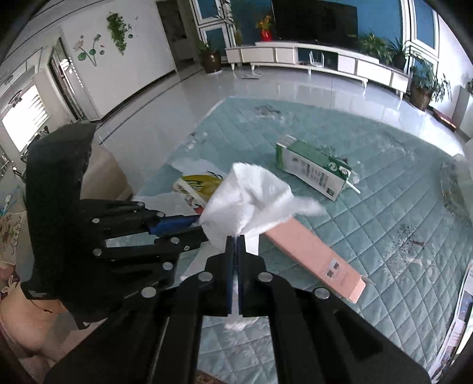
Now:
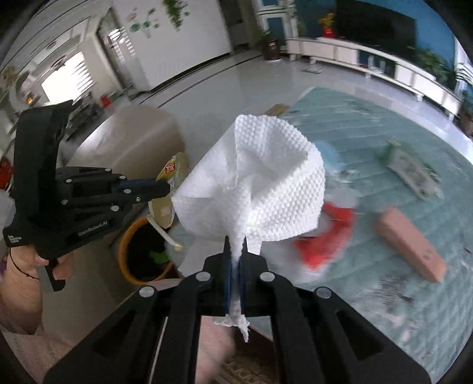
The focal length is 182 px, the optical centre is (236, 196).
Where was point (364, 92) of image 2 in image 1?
[306, 89]
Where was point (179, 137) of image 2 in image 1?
[119, 168]
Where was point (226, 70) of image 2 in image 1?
[172, 88]
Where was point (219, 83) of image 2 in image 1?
[163, 104]
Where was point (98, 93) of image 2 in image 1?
[53, 126]
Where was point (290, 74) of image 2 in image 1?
[232, 83]
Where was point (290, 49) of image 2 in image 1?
[229, 59]
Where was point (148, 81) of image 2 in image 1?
[97, 110]
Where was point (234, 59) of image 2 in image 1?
[179, 75]
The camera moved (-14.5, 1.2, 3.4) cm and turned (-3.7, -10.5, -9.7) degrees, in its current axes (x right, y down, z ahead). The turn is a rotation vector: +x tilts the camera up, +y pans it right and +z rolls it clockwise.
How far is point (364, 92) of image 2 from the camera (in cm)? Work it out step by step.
Same point in image 1: (306, 89)
Lens distortion: too large to triangulate
Estimated depth ≈ 133.9 cm
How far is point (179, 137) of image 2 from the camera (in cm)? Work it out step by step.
Same point in image 1: (119, 168)
Lens distortion: too large to triangulate
Estimated depth ≈ 89.4 cm
